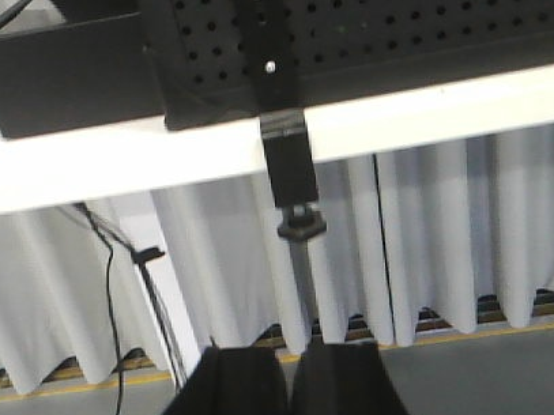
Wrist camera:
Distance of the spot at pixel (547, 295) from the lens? 147.3 centimetres from the camera.
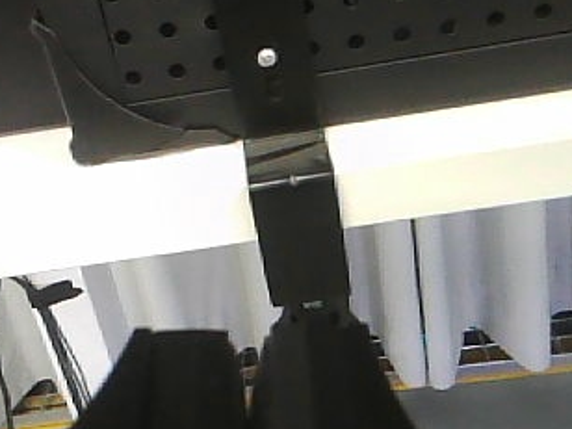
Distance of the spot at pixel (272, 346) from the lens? 10.8 centimetres from the camera.
